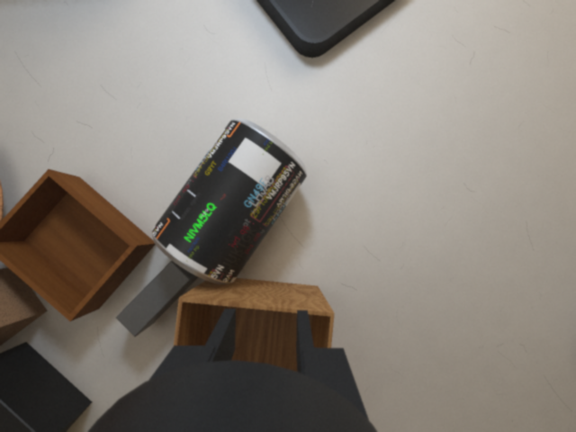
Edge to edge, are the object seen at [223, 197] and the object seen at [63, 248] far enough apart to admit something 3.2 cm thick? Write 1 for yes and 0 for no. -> 0
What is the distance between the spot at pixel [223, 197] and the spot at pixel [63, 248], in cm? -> 17.5 cm.
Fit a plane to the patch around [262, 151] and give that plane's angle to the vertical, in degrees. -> 84°.
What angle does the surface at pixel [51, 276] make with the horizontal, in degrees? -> 90°.
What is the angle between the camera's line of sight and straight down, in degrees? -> 3°.
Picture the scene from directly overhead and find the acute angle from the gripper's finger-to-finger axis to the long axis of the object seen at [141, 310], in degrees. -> 47°.
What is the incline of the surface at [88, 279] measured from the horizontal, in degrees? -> 0°.
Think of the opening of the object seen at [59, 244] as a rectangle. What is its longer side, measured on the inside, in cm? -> 8.6 cm.
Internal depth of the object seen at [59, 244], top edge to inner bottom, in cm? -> 3.2 cm.
